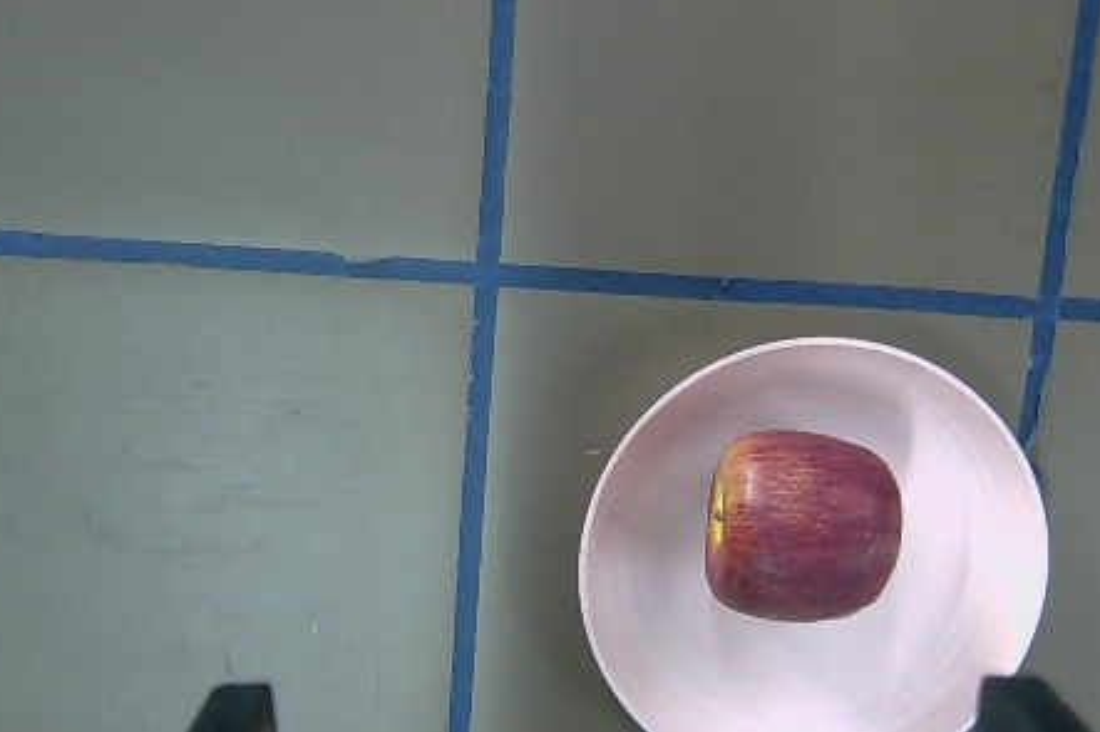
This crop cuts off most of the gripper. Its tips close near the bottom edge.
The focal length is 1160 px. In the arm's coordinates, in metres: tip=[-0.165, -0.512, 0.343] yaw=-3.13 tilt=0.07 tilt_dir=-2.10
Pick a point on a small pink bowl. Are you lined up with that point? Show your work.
Small pink bowl: pixel (770, 705)
Where the gripper would land: (555, 406)
Offset right in the picture ≈ 0.092 m
Offset up in the picture ≈ -0.134 m
Picture right, in the arm's axes = (cos(yaw), sin(yaw)) = (cos(-3.13), sin(-3.13)) = (-1.000, -0.012)
Picture up, in the arm's axes = (-sin(yaw), cos(yaw)) = (0.012, -1.000)
Move = offset right × picture right + offset up × picture up = 0.092 × (-1.000, -0.012) + (-0.134) × (0.012, -1.000) = (-0.094, 0.133) m
New position = tip + move = (-0.165, -0.512) + (-0.094, 0.133) = (-0.259, -0.379) m
Distance to move = √((-0.094)² + 0.133²) = 0.163 m
Lined up (within 0.02 m)? 0.163 ≥ 0.02, so no
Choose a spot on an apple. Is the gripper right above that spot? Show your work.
Apple: pixel (803, 514)
Where the gripper would land: (555, 406)
Offset right in the picture ≈ 0.088 m
Offset up in the picture ≈ -0.032 m
Picture right, in the arm's axes = (cos(yaw), sin(yaw)) = (cos(-3.13), sin(-3.13)) = (-1.000, -0.012)
Picture up, in the arm's axes = (-sin(yaw), cos(yaw)) = (0.012, -1.000)
Move = offset right × picture right + offset up × picture up = 0.088 × (-1.000, -0.012) + (-0.032) × (0.012, -1.000) = (-0.088, 0.031) m
New position = tip + move = (-0.165, -0.512) + (-0.088, 0.031) = (-0.253, -0.481) m
Distance to move = √((-0.088)² + 0.031²) = 0.093 m
Lined up (within 0.02 m)? 0.093 ≥ 0.02, so no
